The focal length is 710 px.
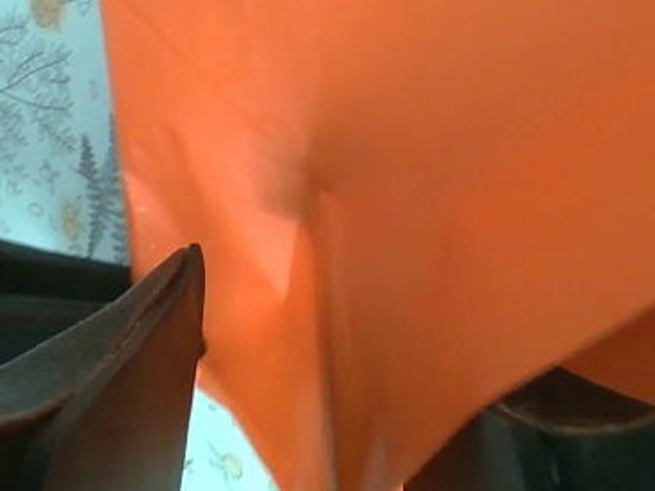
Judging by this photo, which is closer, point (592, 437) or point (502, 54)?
point (592, 437)

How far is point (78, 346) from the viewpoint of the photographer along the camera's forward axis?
0.093 m

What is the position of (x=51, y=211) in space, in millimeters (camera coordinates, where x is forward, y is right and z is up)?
(271, -108, 13)

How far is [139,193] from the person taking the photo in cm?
18.5

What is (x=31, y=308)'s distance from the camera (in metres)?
0.179

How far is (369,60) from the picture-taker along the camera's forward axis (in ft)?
0.419

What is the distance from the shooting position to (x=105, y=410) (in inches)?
3.10

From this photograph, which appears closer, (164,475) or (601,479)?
(601,479)

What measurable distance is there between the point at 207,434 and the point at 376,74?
0.155m

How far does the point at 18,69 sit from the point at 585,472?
10.47 inches

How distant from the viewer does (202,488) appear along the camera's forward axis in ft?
0.821

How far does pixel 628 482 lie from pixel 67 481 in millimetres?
48

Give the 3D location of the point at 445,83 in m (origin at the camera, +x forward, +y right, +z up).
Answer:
(0.122, 0.020, 0.028)

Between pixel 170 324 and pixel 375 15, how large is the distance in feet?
0.213

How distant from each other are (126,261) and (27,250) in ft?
0.137

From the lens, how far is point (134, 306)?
110 mm

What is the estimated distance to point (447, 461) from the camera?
0.090 m

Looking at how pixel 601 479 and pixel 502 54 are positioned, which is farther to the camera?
pixel 502 54

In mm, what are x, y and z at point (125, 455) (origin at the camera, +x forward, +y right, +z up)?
(88, -25, -25)

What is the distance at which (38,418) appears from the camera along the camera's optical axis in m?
0.062
